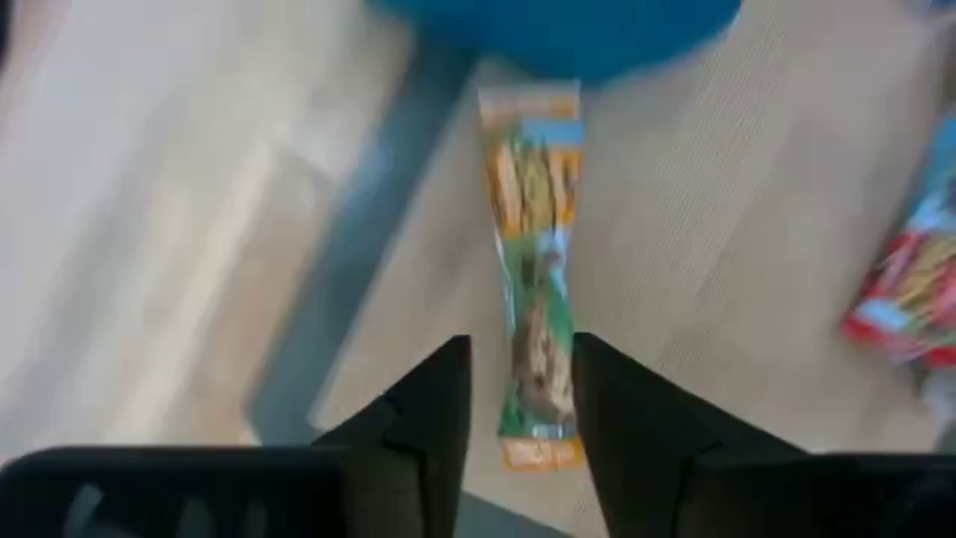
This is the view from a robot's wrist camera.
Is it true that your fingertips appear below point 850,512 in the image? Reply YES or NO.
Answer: NO
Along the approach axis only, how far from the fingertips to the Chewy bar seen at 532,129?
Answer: approximately 7.0 centimetres
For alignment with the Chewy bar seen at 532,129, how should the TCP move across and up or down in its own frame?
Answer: 0.6 centimetres to the right, then 4.6 centimetres up
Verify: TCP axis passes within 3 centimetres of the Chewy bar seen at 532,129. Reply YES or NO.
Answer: NO
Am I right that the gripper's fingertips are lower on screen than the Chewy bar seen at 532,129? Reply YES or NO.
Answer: YES
